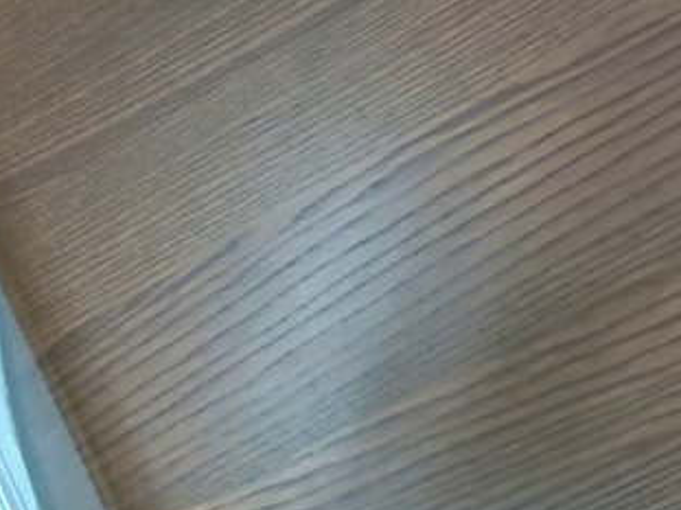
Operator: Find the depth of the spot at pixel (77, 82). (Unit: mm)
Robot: 405 mm
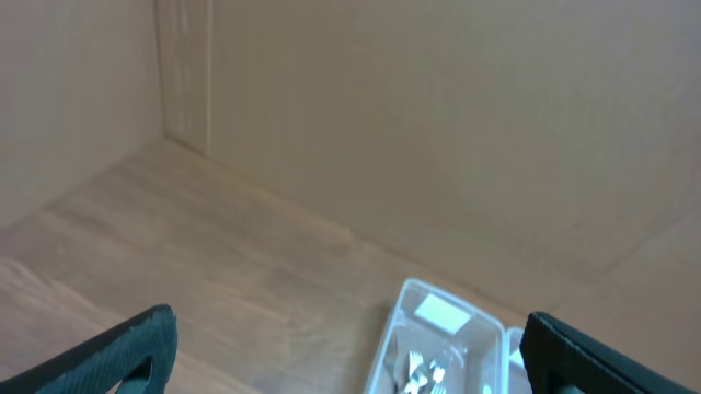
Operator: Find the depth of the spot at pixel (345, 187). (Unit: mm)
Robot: 724 mm
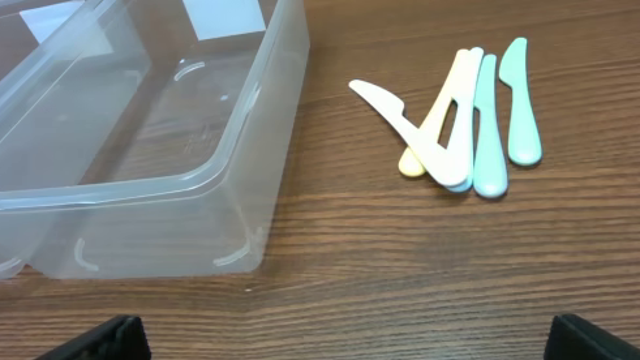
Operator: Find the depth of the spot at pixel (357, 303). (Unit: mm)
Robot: 246 mm
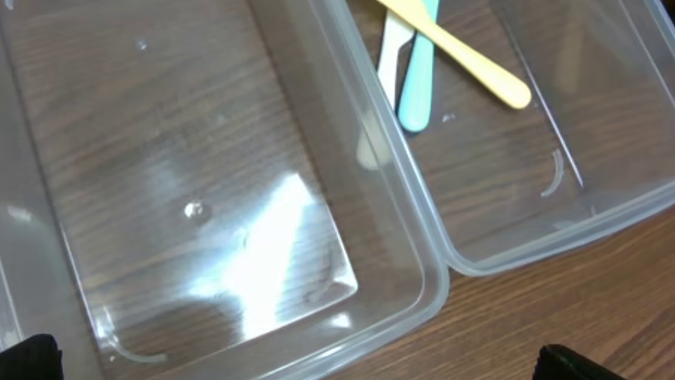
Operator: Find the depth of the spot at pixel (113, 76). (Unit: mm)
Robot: 305 mm
